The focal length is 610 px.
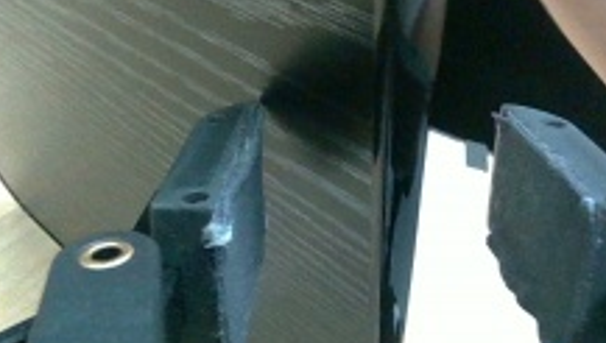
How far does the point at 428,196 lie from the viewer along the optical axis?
1.595ft

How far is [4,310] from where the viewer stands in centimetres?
34.2

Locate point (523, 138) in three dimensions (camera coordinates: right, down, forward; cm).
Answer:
(3.5, -0.5, 9.4)

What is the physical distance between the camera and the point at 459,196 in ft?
1.61

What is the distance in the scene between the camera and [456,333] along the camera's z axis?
37.4 cm

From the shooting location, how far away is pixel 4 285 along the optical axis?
1.163 ft

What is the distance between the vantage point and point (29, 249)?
381mm

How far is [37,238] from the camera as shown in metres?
0.39

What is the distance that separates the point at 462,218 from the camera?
18.35 inches

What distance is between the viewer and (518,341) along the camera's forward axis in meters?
0.38

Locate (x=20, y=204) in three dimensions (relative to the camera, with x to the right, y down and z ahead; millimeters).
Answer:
(-180, 21, 393)
